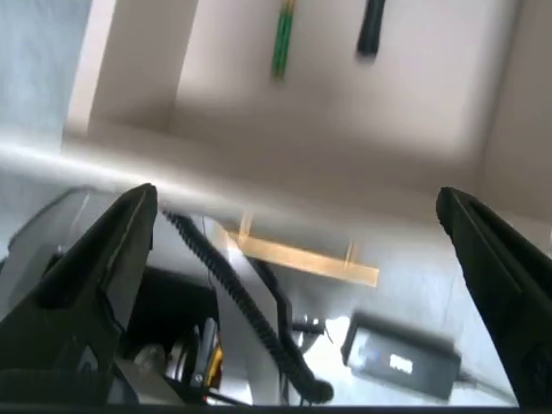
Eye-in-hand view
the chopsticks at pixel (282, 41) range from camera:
41cm
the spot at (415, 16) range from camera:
40cm
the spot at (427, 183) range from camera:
40cm
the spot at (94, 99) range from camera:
28cm
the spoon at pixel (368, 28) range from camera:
40cm
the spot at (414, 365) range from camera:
67cm
